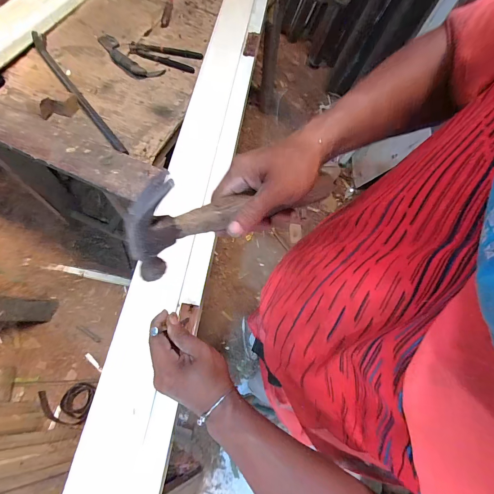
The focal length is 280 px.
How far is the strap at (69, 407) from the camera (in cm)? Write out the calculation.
Opposite edges: (38, 392), (95, 392)
Physical size ≈ 21.3 cm
Apparent size = 95 − 38 = 57 px
Depth = focal length × physical size / apparent size = 280 × 21.3 / 57 = 104.6 cm
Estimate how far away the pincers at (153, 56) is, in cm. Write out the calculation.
Opposite edges: (129, 44), (201, 60)
Physical size ≈ 21.8 cm
Apparent size = √((201 − 129)² + (60 − 44)²) = 74 px
Depth = focal length × physical size / apparent size = 280 × 21.8 / 74 = 82.5 cm
